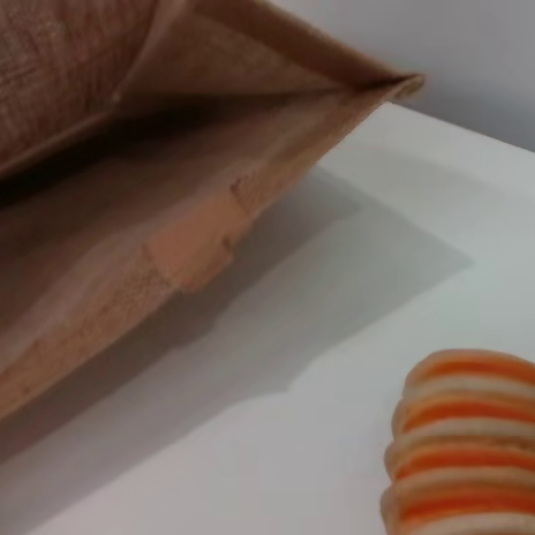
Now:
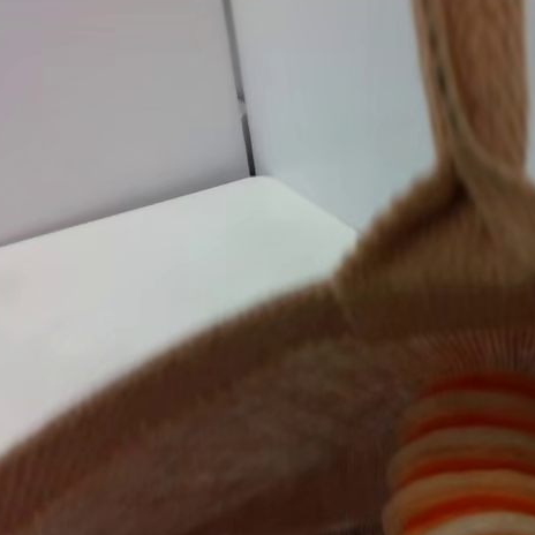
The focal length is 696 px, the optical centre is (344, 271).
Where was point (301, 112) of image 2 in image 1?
out of view
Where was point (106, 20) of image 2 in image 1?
out of view
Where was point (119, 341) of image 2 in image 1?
out of view
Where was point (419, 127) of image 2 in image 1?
out of view
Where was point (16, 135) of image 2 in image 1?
out of view
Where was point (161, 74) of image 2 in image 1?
out of view
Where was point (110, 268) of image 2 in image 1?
out of view
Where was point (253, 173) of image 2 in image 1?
out of view
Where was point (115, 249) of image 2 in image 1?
out of view
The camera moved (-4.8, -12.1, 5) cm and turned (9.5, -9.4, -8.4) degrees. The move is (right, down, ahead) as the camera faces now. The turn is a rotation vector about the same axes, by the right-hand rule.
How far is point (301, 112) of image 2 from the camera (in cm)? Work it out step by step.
In image 1: out of view, so can't triangulate
Estimated depth: about 71.2 cm
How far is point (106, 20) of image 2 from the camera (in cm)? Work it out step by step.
In image 1: out of view, so can't triangulate
Estimated depth: about 70.0 cm
